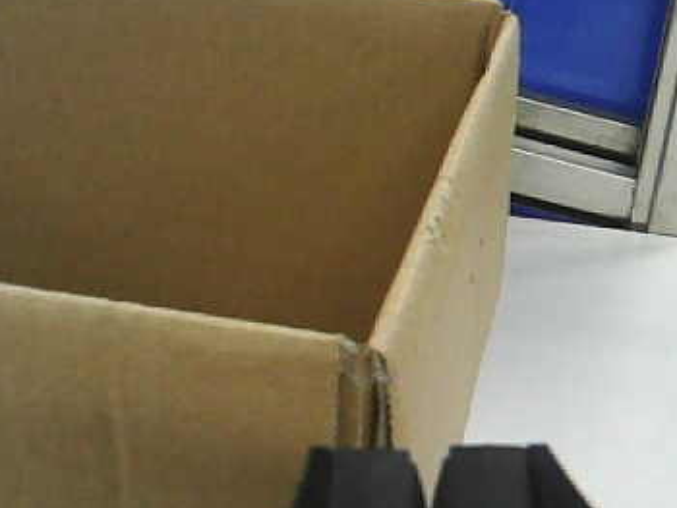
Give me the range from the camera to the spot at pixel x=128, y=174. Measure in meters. 0.478 meters
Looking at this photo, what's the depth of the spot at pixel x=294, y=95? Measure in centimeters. 43.3 centimeters
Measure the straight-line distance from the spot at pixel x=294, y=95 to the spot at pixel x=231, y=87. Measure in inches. 1.2 inches
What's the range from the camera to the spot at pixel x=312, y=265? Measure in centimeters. 47.5 centimeters
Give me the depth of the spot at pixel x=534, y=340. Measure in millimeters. 636 millimeters
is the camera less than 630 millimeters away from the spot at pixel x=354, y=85 yes
